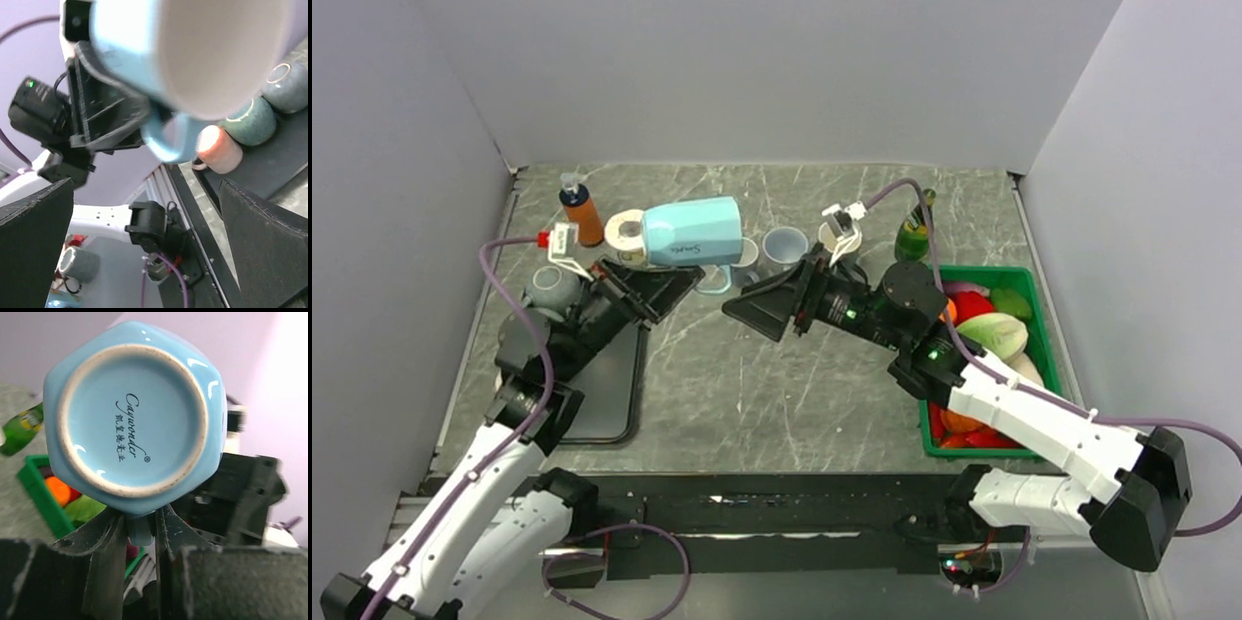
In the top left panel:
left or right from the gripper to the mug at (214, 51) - Right.
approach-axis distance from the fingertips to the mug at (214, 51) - 30 mm.
